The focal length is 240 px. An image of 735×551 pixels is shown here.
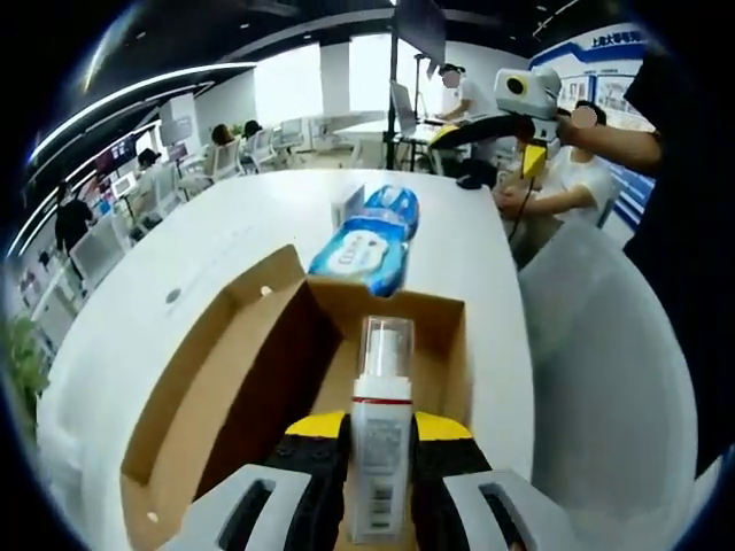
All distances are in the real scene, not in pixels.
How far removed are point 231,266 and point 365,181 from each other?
472 mm

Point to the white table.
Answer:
(125,333)

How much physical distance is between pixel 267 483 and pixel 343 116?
191.03 inches

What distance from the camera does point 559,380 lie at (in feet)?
0.75

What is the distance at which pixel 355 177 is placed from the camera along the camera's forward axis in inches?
27.91

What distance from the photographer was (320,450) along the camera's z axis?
7.3 centimetres

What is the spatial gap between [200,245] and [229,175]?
244.2cm

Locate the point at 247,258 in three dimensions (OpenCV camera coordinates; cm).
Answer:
(-25.6, -8.3, 41.2)

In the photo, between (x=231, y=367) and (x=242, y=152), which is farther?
(x=242, y=152)

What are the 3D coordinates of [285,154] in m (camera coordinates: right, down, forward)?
(-1.677, -2.603, 3.472)

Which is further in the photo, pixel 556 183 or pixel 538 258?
pixel 556 183

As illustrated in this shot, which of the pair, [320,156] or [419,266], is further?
[320,156]

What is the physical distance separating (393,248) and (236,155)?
279.8 cm

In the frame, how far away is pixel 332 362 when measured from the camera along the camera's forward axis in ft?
0.87

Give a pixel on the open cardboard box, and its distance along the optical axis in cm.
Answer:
(247, 402), 15.6 cm

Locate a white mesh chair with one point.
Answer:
(603, 379)

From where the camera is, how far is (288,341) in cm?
21.1

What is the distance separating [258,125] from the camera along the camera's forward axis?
2389 millimetres

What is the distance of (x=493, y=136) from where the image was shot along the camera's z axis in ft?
0.76

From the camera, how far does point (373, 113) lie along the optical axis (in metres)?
3.36

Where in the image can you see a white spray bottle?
(379,442)
